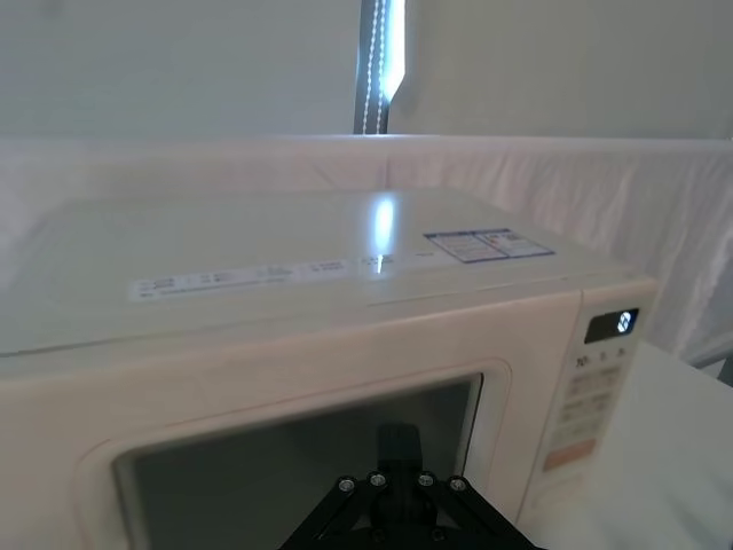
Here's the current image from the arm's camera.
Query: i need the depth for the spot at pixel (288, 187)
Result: 53.3cm
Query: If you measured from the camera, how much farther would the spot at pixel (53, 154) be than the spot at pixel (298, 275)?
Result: 13.0cm
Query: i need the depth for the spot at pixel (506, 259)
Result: 35.1cm
